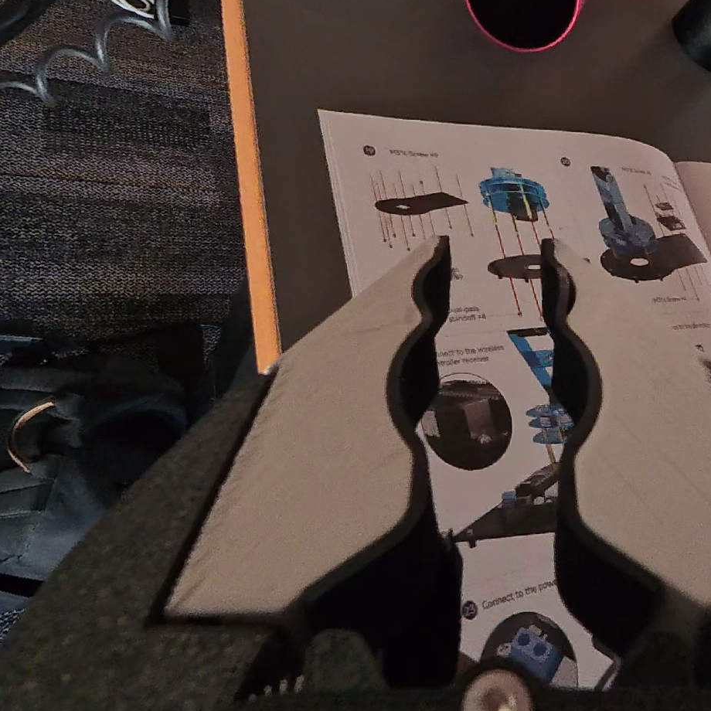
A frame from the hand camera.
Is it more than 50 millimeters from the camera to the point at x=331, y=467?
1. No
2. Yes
2

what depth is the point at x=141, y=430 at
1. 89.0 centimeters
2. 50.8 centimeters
1

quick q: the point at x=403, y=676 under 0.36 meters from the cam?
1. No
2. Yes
2

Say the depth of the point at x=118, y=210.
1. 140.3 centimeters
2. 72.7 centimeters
1

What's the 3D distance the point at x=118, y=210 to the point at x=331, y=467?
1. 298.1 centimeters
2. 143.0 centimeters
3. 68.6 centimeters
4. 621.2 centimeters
2

